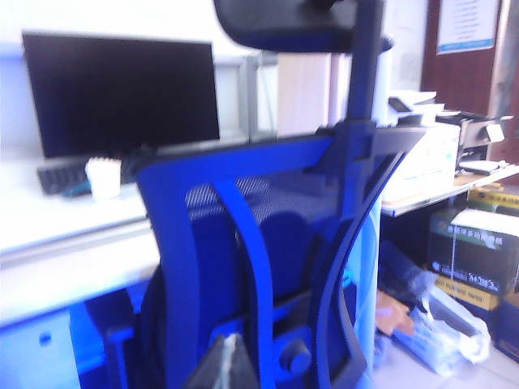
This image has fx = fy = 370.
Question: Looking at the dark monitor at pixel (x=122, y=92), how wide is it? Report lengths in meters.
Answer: About 0.317 m across.

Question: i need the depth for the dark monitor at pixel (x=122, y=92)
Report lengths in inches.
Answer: The camera is 40.7 in from the dark monitor at pixel (x=122, y=92).

